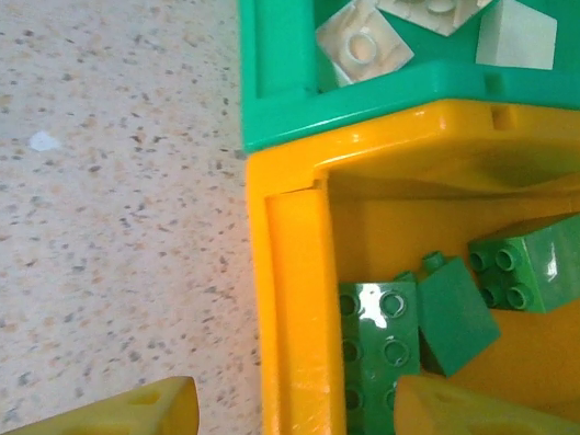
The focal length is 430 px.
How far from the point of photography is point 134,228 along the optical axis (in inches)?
6.20

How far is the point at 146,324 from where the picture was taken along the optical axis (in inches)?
6.05

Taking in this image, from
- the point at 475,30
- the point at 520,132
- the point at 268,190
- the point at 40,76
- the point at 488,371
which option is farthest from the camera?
the point at 475,30

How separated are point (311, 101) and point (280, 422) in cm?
9.7

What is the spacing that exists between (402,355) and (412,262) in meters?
0.051

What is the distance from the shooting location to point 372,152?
0.384ft

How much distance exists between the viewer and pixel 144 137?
16.3 cm

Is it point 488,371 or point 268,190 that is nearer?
point 268,190

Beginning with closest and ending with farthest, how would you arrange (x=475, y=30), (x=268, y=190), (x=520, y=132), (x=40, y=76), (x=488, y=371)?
(x=520, y=132) < (x=268, y=190) < (x=40, y=76) < (x=488, y=371) < (x=475, y=30)

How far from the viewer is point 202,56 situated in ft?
0.573

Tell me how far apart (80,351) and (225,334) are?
5.1cm

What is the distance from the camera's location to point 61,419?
0.226 feet

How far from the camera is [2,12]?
155 millimetres

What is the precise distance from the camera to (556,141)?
0.382ft

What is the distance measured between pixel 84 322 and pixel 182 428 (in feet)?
0.280

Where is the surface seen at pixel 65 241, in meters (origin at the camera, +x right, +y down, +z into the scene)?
(-0.079, 0.009, 0.150)

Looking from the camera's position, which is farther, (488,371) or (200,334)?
(488,371)

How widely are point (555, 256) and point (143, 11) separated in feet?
0.618

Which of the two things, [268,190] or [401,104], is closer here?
[401,104]

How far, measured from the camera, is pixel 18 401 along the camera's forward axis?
0.138 m

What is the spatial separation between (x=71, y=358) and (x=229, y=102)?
112 mm

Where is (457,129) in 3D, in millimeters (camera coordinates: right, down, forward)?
(41, -22, 107)

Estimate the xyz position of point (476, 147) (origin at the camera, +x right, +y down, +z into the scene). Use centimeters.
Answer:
(4.9, -1.8, 11.3)
